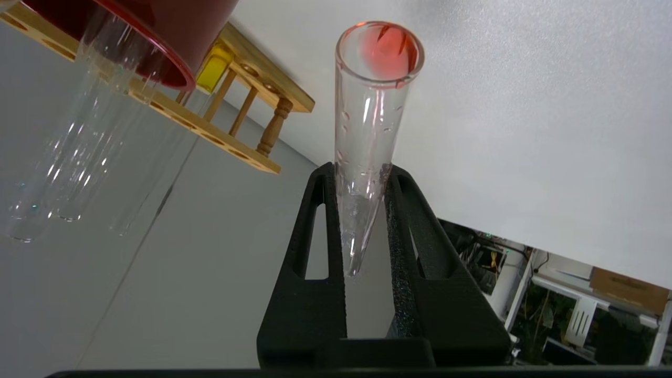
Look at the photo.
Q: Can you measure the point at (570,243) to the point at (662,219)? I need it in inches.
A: 7.0 in
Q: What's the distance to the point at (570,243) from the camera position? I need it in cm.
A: 42.8 cm
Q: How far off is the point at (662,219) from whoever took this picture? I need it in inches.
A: 10.4 in
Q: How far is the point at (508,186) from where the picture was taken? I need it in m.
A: 0.339 m
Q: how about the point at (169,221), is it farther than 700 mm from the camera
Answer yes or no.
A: no
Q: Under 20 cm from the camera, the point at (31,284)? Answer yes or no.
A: no
